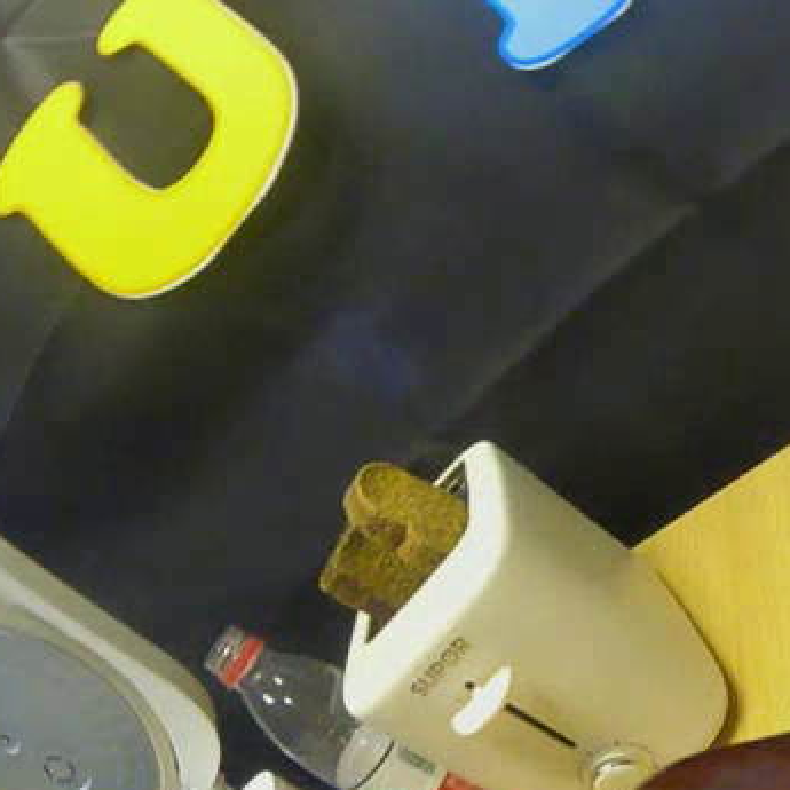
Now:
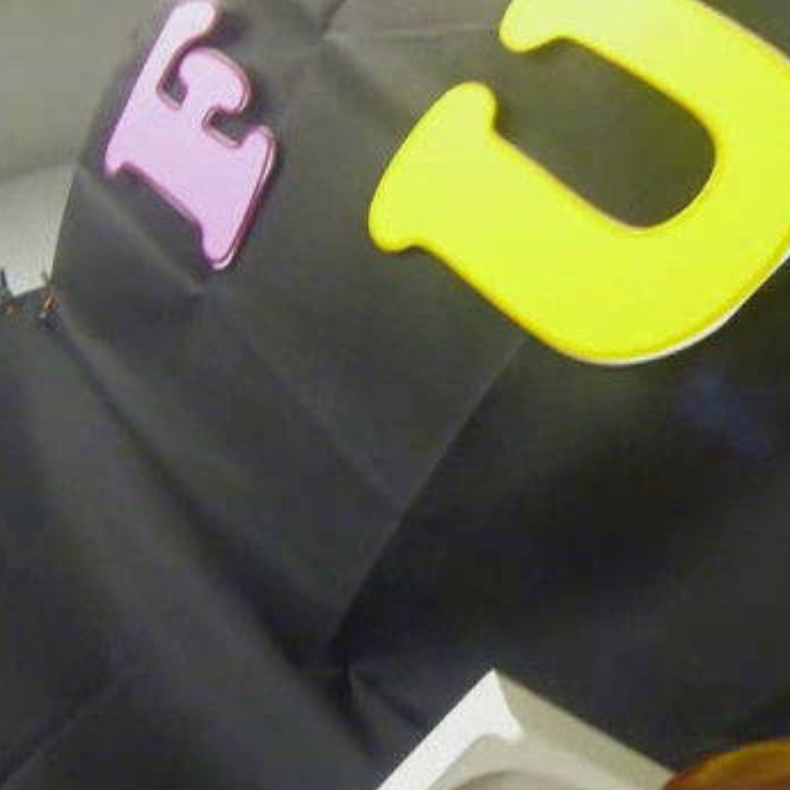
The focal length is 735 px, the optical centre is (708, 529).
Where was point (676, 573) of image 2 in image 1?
[190, 482]
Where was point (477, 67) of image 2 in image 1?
[79, 68]
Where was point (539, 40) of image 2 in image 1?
[119, 45]
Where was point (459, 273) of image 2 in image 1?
[42, 231]
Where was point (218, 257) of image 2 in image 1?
out of view
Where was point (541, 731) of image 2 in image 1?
out of view
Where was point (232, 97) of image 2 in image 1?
out of view
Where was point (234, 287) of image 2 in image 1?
out of view
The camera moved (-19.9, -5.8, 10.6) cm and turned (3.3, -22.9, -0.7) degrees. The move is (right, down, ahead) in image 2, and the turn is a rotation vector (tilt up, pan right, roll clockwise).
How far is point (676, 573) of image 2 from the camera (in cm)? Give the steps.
Same point in image 1: (190, 482)
Lens distortion: too large to triangulate
Depth by eye ≈ 60.0 cm
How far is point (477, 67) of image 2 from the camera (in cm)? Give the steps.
Same point in image 1: (79, 68)
Lens distortion: too large to triangulate
Depth by eye ≈ 42.7 cm
